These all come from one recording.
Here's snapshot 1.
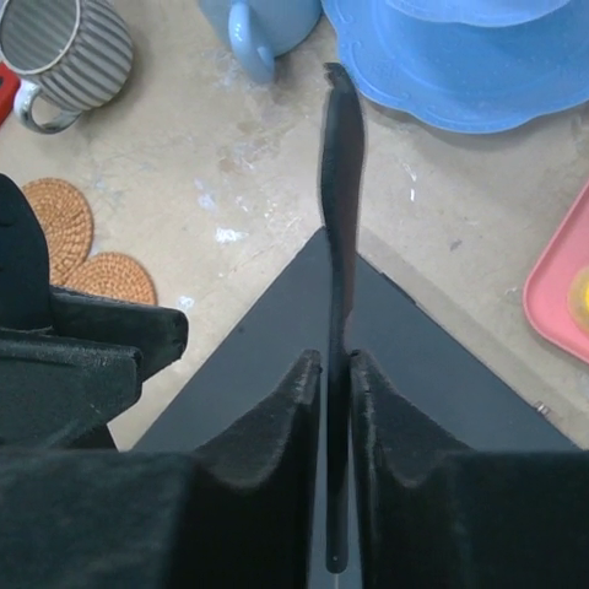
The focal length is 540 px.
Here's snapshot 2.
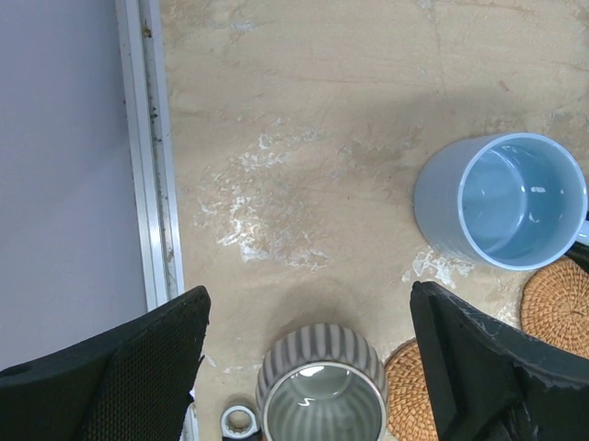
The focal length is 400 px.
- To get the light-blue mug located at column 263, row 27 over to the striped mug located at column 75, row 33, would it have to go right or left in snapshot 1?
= left
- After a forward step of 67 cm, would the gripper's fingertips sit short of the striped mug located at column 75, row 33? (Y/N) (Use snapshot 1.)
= N.
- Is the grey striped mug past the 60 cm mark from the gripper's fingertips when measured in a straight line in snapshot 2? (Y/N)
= N.
